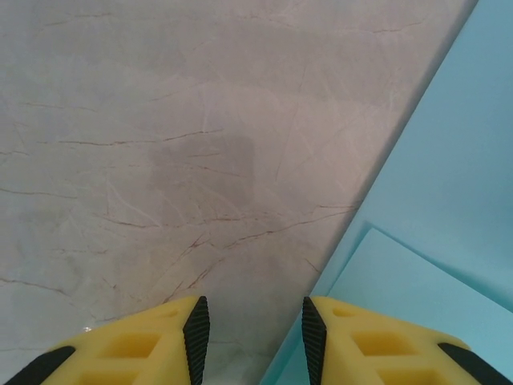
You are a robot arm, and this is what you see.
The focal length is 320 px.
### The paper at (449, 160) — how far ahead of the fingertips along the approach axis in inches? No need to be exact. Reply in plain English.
That'd be 1 inch.

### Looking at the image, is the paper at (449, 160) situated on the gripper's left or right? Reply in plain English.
Right, I think.

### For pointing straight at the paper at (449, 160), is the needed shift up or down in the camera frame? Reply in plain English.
Up, as the camera sees it.

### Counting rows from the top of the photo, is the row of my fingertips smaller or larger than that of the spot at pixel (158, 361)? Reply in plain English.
The row number is smaller for the fingertips.

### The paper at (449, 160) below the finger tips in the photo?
No.

